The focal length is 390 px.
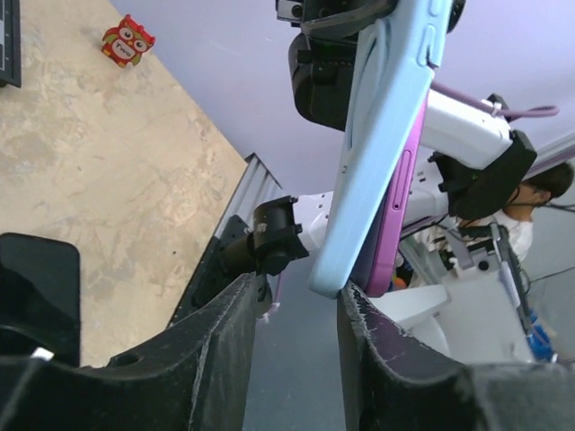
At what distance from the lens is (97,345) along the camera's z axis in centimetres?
39.7

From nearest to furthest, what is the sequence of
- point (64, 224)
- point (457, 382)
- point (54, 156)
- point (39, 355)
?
point (457, 382) < point (39, 355) < point (64, 224) < point (54, 156)

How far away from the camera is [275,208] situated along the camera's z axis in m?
0.528

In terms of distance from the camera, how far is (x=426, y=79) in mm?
118

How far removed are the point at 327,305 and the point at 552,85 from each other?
1.915 ft

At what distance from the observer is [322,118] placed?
1.064 feet

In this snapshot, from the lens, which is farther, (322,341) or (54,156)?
(322,341)

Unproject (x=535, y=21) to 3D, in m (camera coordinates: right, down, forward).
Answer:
(0.404, -0.315, 0.595)

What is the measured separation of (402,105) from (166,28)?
26.86 inches

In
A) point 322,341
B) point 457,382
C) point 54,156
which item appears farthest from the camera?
point 322,341

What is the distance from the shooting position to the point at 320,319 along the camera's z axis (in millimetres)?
747

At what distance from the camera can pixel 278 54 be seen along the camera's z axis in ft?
2.242

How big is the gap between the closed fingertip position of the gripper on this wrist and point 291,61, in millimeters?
247

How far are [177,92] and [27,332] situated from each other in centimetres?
48.6

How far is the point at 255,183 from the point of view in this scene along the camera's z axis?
77.7cm

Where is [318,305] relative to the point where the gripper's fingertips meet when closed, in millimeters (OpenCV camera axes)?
(59, 153, 611)

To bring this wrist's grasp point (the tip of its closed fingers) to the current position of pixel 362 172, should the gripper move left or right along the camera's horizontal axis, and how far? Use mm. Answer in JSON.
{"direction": "right", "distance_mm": 22}

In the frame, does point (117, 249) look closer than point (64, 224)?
No

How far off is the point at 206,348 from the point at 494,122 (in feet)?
1.336

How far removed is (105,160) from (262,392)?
37.4 cm

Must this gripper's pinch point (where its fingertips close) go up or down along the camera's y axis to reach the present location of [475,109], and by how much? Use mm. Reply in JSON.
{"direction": "up", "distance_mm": 136}

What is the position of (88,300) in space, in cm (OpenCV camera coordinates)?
(-20.4, 8.7, 41.0)

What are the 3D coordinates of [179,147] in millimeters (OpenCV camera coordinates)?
(-174, -110, 641)

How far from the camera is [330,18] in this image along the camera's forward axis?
17.1 cm

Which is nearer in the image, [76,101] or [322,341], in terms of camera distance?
[76,101]

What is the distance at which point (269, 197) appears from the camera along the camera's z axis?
79.4cm

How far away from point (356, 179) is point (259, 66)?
0.635m
